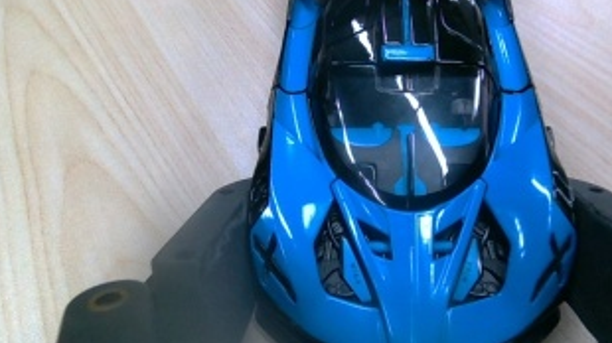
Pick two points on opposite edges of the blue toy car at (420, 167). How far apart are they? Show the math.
Actual size ≈ 6.4 cm
Edge pixels: (257, 167), (559, 167)
Size in pixels = 559 − 257 = 302 px
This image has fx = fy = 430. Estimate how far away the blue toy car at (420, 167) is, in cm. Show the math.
Depth = focal length × actual size / size in pixels = 430 × 6.4 / 302 = 9.1 cm
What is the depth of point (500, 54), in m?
0.106
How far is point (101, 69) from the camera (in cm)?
14.1
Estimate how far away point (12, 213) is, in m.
0.114
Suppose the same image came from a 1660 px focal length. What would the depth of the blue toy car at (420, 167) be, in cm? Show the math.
Depth = focal length × actual size / size in pixels = 1660 × 6.4 / 302 = 35.2 cm
